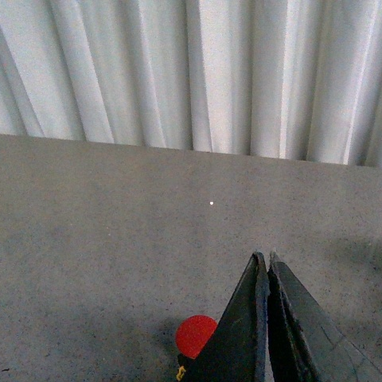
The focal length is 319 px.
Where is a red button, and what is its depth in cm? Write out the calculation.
Position in the image: (197, 334)
Edges: (179, 353), (206, 316)
Size in the image = sqrt((206 - 179)^2 + (353 - 316)^2) = 46 px
Physical size ≈ 3.6 cm
Distance from the camera = focal length * physical size / size in the image = 319 * 3.6 / 46 = 25.0 cm
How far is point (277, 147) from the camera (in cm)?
70.0
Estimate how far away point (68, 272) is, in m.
0.423
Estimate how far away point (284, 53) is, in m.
0.588
